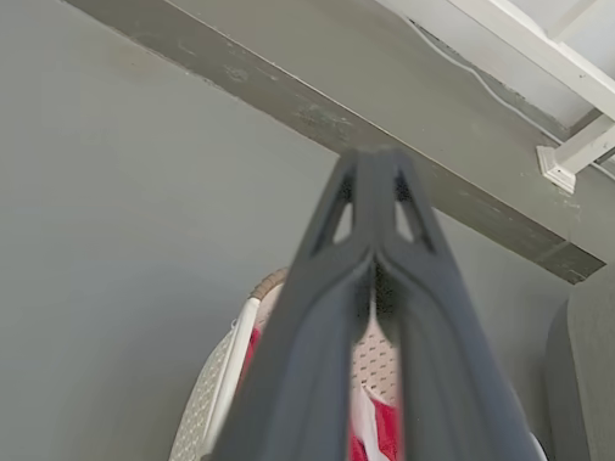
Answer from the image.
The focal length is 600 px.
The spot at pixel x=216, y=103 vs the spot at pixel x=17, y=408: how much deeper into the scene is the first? 25.6 centimetres
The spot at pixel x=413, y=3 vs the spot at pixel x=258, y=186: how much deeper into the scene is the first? 26.5 centimetres
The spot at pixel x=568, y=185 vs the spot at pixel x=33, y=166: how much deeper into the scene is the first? 39.8 centimetres
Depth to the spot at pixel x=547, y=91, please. 107.6 centimetres
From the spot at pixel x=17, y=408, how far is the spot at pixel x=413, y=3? 82.7 centimetres
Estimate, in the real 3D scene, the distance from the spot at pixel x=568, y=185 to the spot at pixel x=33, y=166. 80.5 centimetres
